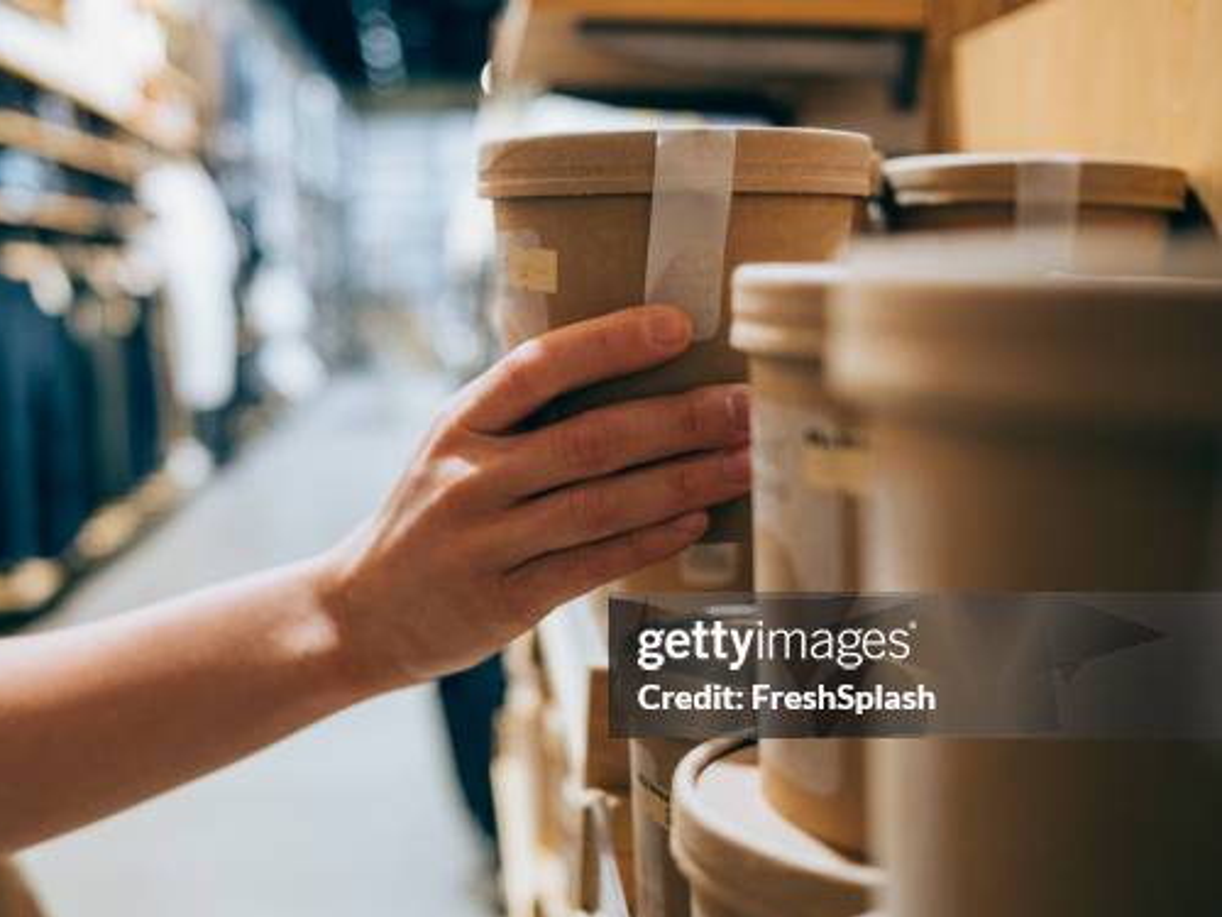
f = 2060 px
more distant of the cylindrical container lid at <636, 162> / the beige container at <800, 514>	The cylindrical container lid.
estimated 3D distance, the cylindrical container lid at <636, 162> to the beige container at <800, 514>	15.9 cm.
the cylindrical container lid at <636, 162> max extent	13.0 cm.
